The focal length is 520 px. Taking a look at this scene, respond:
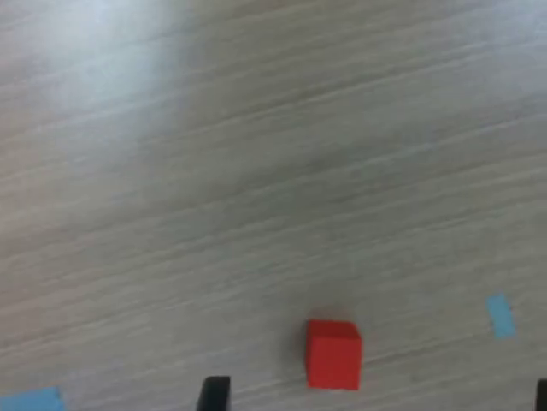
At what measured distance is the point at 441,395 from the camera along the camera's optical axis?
0.285 metres

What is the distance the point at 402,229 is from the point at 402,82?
0.074 meters

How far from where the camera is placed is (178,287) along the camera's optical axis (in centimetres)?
27.2

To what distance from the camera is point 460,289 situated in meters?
0.276

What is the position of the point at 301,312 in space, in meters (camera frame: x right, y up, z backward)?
(0.015, -0.056, -0.276)

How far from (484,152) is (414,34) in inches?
2.70

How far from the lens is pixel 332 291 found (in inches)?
10.81

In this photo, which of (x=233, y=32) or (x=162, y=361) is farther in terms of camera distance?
(x=162, y=361)

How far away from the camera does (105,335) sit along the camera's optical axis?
0.902 ft

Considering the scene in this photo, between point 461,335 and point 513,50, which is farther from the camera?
point 461,335

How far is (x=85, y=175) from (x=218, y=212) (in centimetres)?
6.8

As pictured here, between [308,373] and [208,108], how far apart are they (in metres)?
0.140

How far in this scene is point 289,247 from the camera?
0.270 metres

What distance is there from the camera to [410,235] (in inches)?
10.68

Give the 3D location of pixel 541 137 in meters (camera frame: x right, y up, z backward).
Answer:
(0.135, 0.035, -0.265)

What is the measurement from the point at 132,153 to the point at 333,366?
0.472ft

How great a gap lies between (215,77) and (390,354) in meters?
0.170

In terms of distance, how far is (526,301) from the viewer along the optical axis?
27.8 centimetres

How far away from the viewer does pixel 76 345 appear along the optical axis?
27.5 centimetres

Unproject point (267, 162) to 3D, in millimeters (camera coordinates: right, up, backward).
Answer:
(-3, 23, -264)
